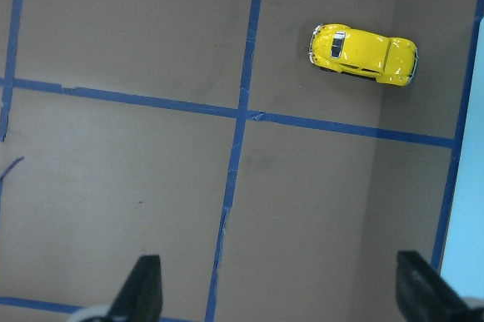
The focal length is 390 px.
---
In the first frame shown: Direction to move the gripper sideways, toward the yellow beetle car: right.
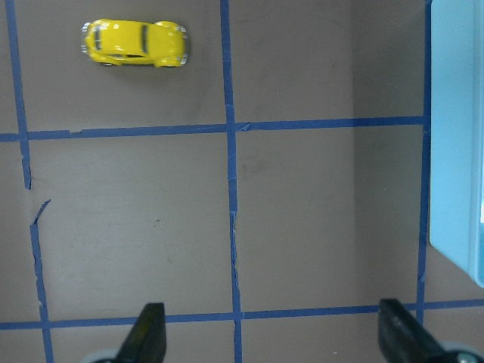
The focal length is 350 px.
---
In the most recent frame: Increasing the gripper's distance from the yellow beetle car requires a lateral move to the right.
